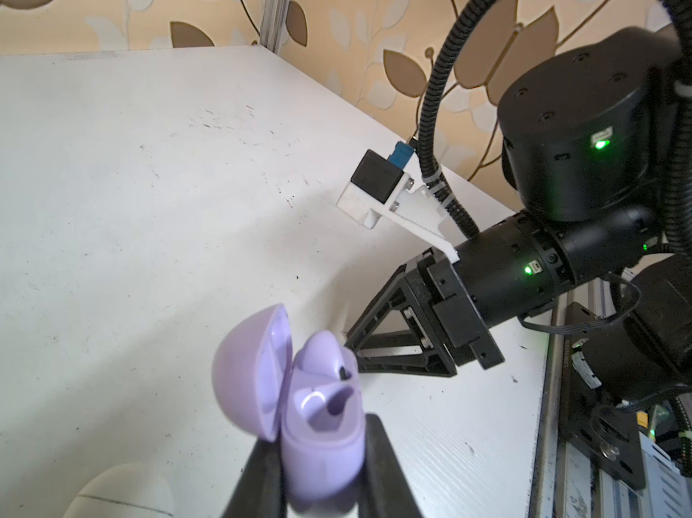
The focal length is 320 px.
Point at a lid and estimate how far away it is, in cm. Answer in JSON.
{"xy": [256, 347], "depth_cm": 8.3}
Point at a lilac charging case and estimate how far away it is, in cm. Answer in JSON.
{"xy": [297, 400], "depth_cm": 8.0}
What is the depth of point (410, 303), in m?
0.201
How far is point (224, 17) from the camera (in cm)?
63.7
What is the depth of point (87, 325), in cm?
22.3
